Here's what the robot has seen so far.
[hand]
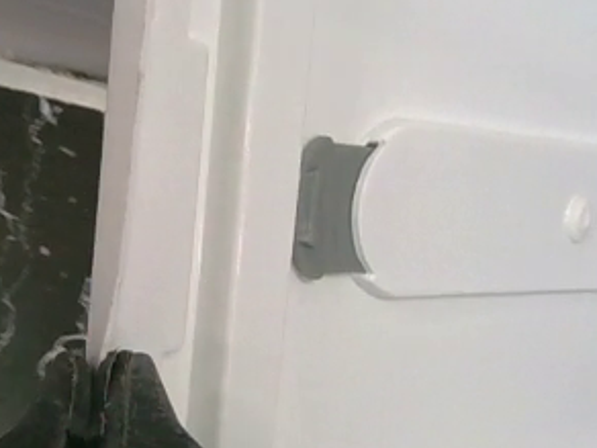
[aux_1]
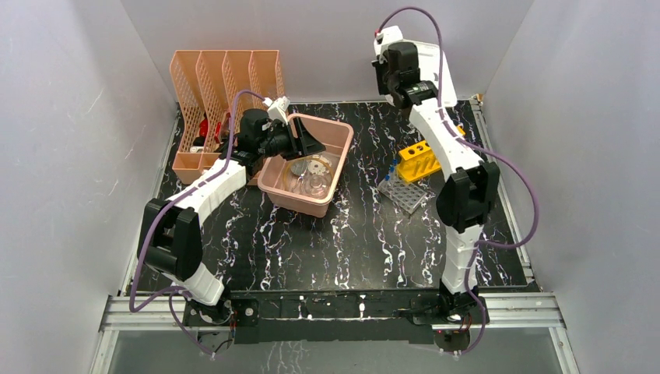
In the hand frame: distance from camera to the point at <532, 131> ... 20.0 centimetres
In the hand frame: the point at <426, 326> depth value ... 18.7 centimetres
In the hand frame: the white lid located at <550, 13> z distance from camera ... 20.0 centimetres
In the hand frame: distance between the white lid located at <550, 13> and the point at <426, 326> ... 7.1 centimetres
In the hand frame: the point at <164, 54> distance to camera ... 14.1 centimetres
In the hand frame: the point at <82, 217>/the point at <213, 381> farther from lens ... The point at <82, 217>
